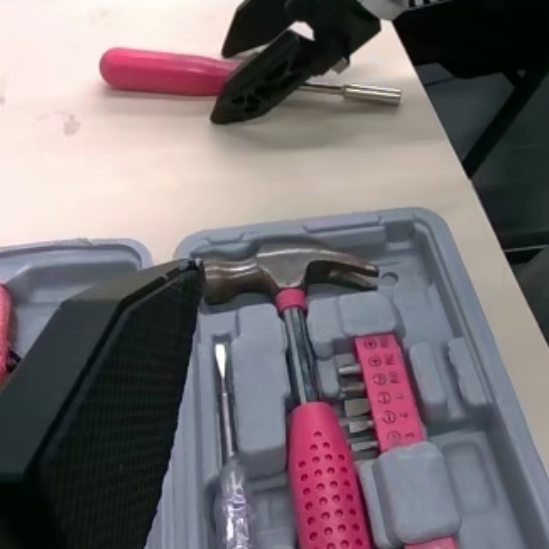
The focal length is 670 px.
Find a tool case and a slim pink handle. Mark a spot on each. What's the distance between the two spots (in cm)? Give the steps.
Tool case: pixel (470, 490), depth ≈ 21.8 cm
Slim pink handle: pixel (331, 521), depth ≈ 20.3 cm
Offset in the image plane ≈ 4.5 cm
Depth offset = 21.8 − 20.3 = 1.5 cm
Straight-line distance = √(offset in the image plane² + depth offset²) = √(4.5² + 1.5²) = 4.7 cm
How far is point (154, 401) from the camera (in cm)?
8.0
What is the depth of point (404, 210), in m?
0.295
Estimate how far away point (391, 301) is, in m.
0.260
